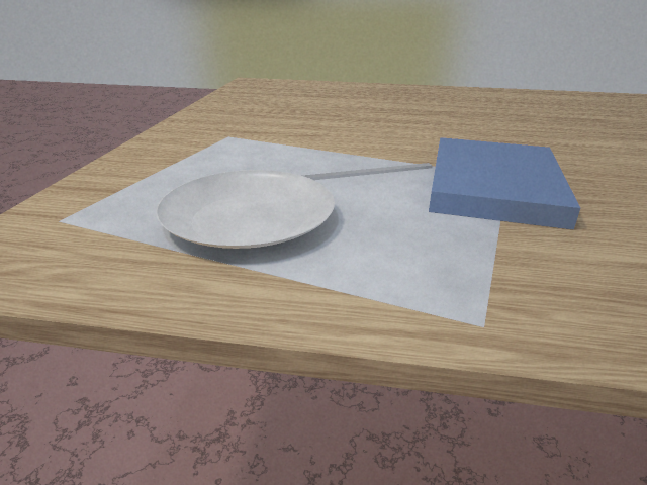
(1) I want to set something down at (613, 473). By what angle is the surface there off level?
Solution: 0 degrees.
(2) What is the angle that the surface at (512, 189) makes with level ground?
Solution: 0 degrees.
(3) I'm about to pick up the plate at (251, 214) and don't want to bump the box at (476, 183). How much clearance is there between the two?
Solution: 11.3 cm.
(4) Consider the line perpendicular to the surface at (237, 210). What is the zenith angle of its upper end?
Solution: 0 degrees.
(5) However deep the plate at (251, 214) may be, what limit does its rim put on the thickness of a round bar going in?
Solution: 19.0 cm.
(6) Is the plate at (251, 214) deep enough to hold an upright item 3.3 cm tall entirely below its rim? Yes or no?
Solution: No.
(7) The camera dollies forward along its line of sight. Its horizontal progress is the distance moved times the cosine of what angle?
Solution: 30 degrees.
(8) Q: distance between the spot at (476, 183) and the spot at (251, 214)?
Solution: 27.0 cm.
